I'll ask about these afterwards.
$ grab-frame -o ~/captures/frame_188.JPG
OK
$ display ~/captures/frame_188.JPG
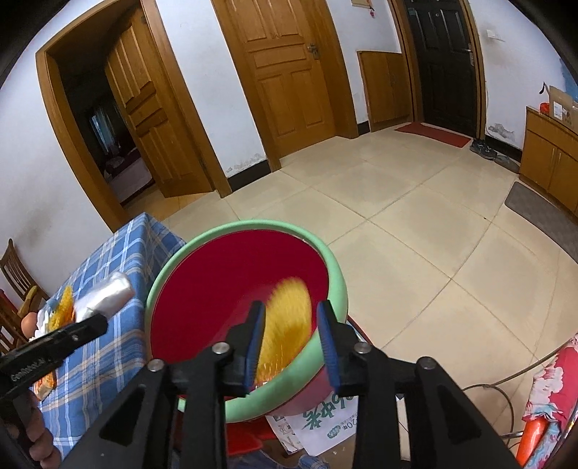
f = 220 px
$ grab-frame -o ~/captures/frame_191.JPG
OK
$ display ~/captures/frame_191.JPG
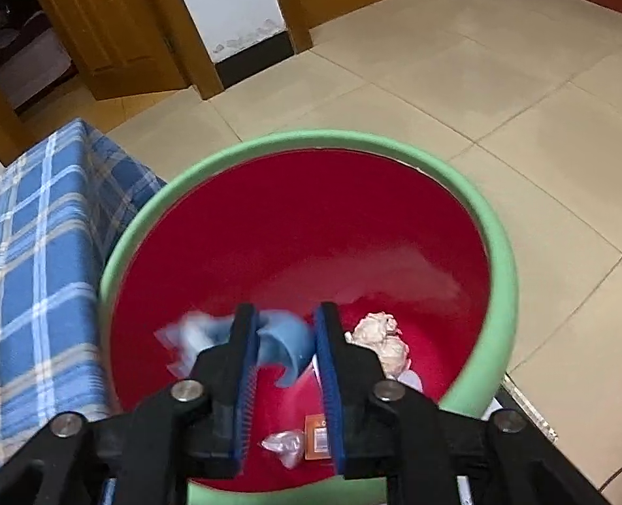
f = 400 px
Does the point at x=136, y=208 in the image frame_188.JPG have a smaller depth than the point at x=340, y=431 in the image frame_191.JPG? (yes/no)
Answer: No.
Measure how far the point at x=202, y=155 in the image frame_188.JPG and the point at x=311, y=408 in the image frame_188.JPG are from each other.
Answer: 156.4 cm.
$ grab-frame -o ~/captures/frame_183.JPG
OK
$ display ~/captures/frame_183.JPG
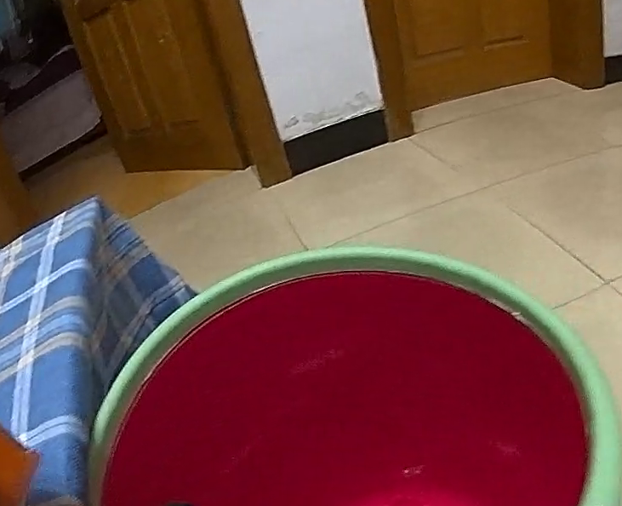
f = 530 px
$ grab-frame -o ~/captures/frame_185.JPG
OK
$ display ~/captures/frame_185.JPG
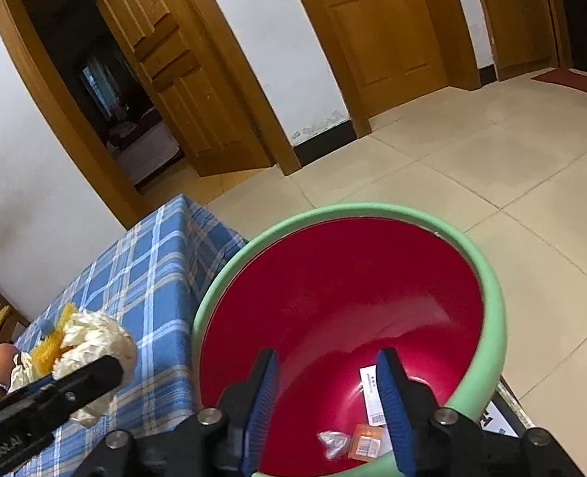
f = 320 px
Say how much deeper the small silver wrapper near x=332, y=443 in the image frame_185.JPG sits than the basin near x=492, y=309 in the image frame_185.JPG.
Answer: 18.2 cm.
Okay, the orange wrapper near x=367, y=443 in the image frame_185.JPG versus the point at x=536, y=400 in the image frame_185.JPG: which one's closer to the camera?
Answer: The orange wrapper near x=367, y=443 in the image frame_185.JPG.
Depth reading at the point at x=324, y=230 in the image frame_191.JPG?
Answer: 32.8 cm.
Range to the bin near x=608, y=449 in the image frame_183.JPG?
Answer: 14.3 cm.
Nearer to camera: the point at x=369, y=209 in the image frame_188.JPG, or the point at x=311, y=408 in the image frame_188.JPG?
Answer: The point at x=311, y=408 in the image frame_188.JPG.
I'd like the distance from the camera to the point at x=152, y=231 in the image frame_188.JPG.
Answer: 40.6 cm.
